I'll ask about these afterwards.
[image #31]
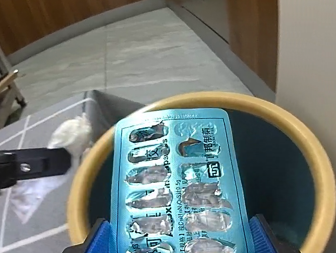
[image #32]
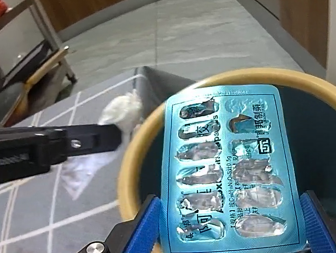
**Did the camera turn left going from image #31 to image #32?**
yes

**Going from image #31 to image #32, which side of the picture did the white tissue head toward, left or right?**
right

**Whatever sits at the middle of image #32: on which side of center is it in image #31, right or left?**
left

